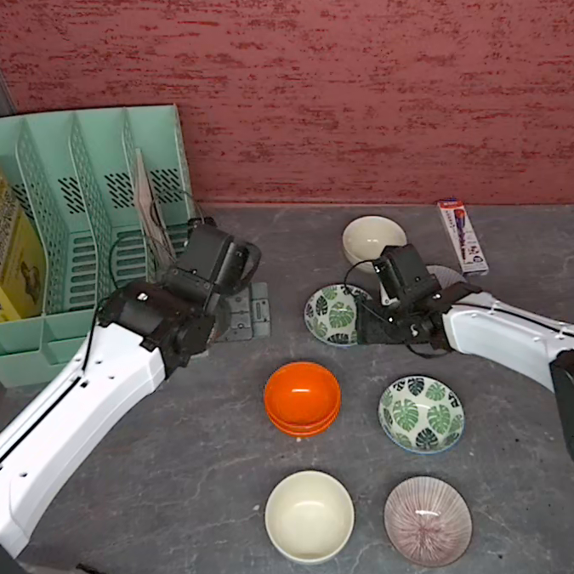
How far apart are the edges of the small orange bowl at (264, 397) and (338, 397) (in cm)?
11.2
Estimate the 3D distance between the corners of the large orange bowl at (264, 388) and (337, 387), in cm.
11.0
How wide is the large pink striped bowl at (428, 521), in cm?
11.6
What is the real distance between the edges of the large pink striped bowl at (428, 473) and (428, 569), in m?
0.118
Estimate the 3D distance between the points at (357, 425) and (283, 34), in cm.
62.2
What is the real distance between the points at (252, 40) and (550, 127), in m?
0.562
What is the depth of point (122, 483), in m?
0.882
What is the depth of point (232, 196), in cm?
126.1
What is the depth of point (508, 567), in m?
0.820
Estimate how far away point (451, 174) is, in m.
1.213
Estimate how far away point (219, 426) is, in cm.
93.9
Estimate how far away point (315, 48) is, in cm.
99.7
